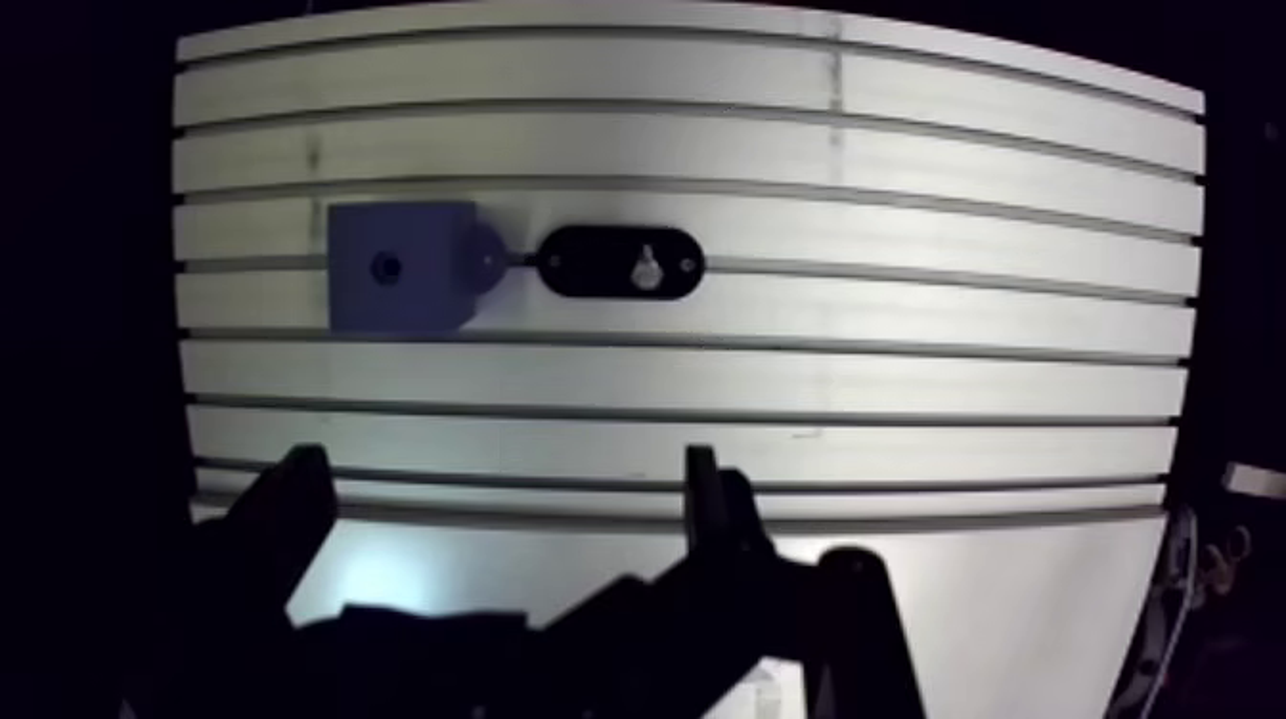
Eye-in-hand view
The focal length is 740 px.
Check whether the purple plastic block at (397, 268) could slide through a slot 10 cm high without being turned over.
Yes
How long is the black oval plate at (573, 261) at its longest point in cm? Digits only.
10.5
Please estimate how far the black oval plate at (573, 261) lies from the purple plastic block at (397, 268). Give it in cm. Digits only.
11.0
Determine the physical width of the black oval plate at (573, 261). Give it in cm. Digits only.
4.3
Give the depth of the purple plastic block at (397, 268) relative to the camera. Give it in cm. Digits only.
40.7
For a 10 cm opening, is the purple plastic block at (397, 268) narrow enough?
Yes
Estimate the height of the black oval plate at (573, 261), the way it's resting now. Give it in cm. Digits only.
2.3
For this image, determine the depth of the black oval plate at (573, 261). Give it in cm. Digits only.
45.2
